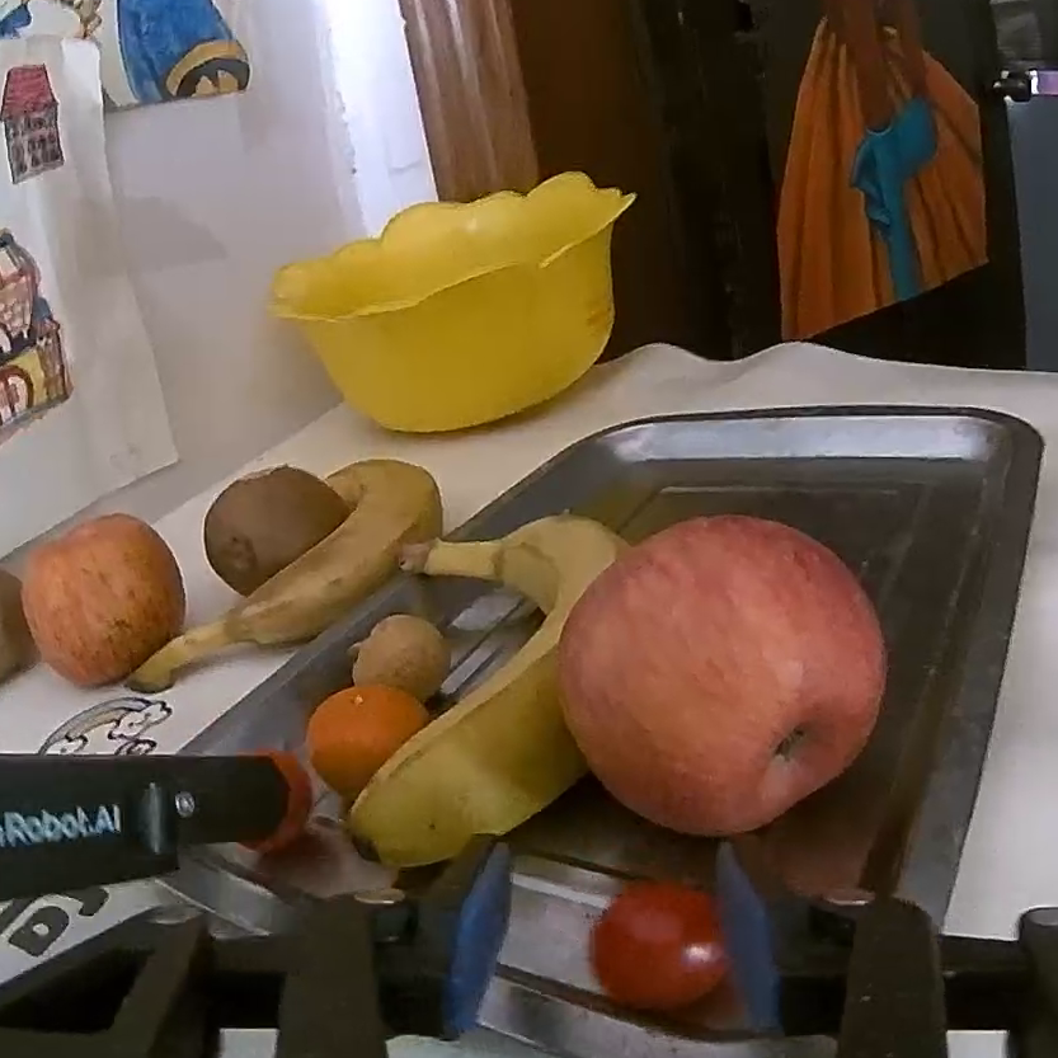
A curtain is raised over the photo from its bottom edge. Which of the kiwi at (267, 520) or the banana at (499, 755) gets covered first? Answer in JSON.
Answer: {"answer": "the banana"}
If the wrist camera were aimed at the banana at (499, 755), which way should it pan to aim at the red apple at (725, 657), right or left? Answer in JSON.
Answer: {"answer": "right"}
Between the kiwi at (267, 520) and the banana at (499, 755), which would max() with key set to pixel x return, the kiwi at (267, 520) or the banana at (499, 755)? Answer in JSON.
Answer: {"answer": "the banana"}
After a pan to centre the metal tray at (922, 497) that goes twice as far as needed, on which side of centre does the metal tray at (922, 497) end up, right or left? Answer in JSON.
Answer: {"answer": "left"}
